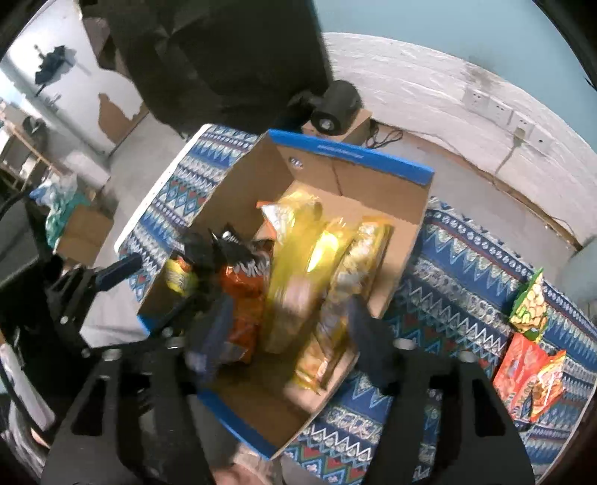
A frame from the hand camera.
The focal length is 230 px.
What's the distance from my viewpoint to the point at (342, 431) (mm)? 202 millimetres.
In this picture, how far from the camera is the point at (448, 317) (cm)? 22.7 centimetres.
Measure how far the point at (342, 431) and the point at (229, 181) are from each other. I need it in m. 0.346 metres.
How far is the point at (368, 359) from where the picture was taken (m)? 0.082 metres.
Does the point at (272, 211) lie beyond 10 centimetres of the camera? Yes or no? Yes.
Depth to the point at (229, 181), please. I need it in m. 0.282 metres.
